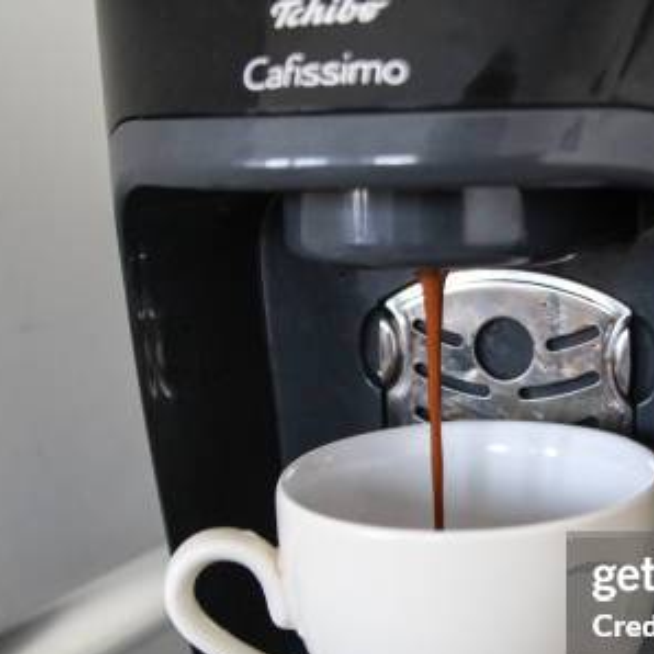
Find the depth of the white ceramic cup. No need to be exact. Say it as you would aloud.
thirty-nine centimetres
